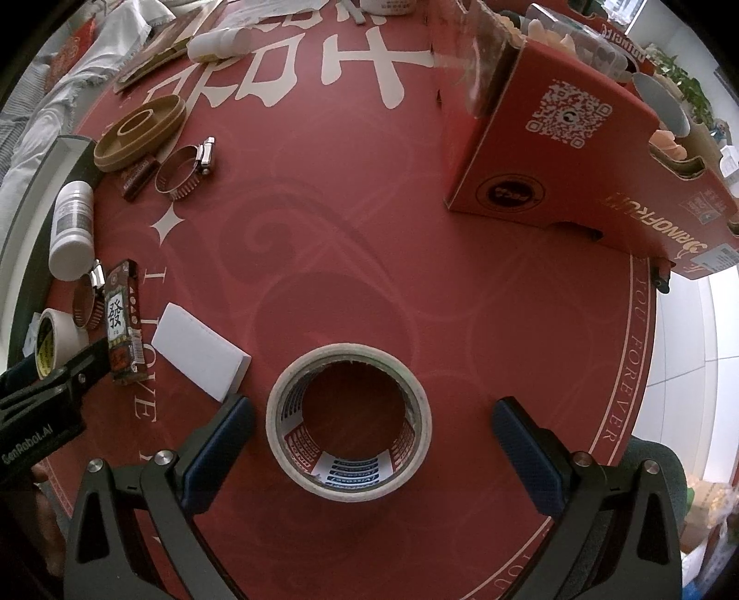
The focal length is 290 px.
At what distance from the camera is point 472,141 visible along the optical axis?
0.080m

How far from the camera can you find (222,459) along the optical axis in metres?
0.079

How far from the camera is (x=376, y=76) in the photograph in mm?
147

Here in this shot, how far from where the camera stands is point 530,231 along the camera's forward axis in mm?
126

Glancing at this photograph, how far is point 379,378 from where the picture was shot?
0.115 metres

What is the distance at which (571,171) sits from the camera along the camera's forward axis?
0.077 meters

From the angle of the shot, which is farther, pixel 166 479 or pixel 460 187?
pixel 460 187

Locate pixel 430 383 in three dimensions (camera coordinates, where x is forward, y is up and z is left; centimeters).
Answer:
(11.4, -2.8, -2.4)

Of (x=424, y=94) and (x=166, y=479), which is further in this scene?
(x=424, y=94)

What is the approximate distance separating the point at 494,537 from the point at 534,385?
81mm

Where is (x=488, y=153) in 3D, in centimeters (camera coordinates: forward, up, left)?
(8.1, 5.6, -4.0)

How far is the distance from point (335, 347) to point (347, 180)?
0.088 metres

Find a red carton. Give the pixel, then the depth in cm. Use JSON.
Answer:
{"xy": [544, 138], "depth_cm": 6.6}

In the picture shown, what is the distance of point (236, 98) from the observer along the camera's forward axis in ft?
0.478

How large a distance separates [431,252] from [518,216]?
0.049 meters

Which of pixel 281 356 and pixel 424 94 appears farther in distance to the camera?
pixel 424 94

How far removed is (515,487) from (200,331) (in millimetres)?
161

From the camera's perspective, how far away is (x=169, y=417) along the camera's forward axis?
11.0 centimetres
